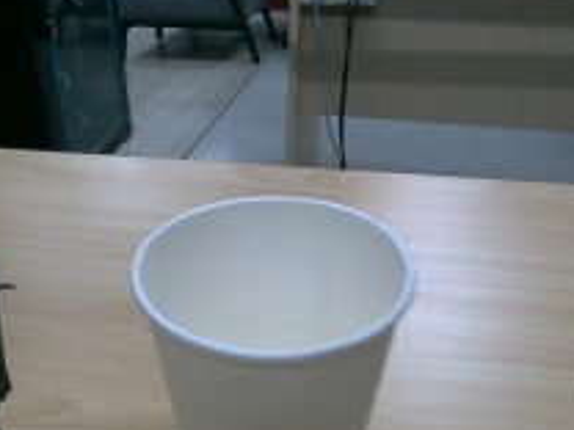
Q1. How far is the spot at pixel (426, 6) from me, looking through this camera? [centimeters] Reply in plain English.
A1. The spot at pixel (426, 6) appears at a camera distance of 138.6 centimeters.

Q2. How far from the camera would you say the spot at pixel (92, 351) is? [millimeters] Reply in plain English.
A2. The distance from the camera to the spot at pixel (92, 351) is 259 millimeters.

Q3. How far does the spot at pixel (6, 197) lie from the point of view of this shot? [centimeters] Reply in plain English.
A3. Along the camera's viewing axis, the spot at pixel (6, 197) is 39.1 centimeters out.

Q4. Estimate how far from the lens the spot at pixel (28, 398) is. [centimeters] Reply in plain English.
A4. The camera is separated from the spot at pixel (28, 398) by 23.2 centimeters.

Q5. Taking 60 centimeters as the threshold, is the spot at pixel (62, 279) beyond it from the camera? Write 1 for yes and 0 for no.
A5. 0

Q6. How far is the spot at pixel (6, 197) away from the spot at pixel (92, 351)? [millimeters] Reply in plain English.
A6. The spot at pixel (6, 197) and the spot at pixel (92, 351) are 181 millimeters apart.

